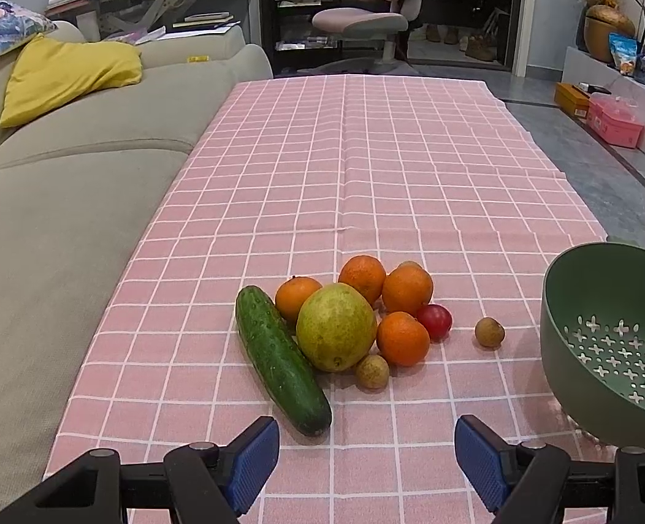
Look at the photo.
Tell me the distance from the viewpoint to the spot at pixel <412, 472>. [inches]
11 inches, roughly.
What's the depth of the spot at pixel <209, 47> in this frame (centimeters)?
That's 141 centimeters.
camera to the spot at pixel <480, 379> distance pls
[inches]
Approximately 13 inches.
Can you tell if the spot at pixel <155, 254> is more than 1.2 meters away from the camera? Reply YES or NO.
NO
